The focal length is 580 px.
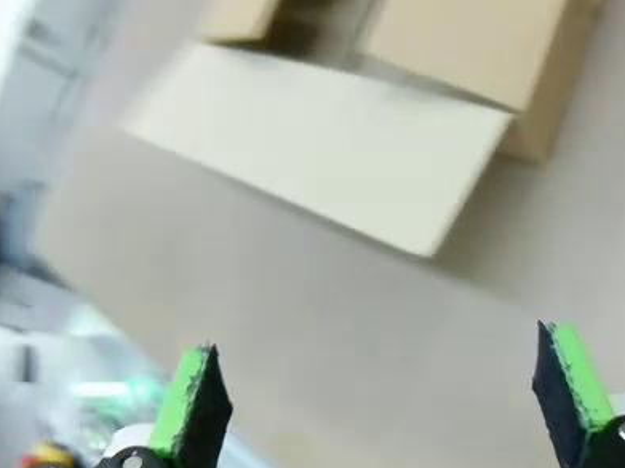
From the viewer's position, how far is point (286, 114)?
1.593ft

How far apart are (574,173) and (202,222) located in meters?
0.408

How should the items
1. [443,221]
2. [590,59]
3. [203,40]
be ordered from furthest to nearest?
[203,40] > [590,59] > [443,221]

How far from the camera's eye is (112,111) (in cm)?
81.3

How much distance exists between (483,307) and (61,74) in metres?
2.435

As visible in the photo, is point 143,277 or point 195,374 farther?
point 143,277

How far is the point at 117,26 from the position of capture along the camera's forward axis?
34.11 inches

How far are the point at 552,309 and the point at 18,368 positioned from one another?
2.200ft

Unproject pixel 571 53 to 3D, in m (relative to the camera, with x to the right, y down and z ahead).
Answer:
(0.207, -0.145, 0.420)

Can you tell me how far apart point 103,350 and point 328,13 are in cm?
60.3

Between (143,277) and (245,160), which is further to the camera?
(143,277)

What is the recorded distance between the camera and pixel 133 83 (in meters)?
0.798

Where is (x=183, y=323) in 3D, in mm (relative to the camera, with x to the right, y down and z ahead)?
(-149, 102, 650)

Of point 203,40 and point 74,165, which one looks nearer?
point 203,40

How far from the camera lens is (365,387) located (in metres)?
0.510

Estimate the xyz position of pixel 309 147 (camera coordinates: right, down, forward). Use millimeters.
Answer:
(-3, -69, 464)

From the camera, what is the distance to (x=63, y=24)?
2562 mm

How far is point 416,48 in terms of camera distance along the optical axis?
0.403 meters

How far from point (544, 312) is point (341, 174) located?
0.195 metres

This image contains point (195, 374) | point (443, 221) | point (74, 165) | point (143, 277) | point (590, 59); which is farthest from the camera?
point (74, 165)

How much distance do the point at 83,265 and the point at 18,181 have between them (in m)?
1.984

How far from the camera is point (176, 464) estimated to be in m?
0.108

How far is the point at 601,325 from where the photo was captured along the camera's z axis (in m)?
0.405
